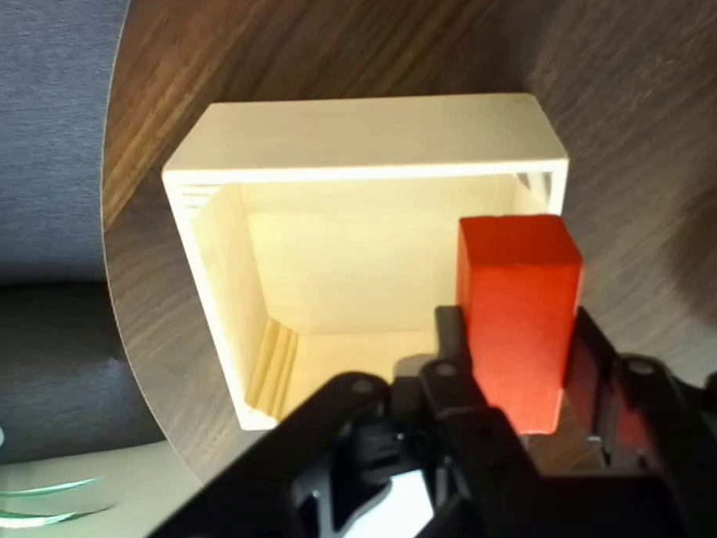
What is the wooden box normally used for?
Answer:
Storing small items
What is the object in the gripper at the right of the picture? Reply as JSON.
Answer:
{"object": "red block"}
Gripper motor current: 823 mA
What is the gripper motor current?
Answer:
823 mA
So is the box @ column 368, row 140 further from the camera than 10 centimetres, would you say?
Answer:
yes
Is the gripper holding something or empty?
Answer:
Holding something
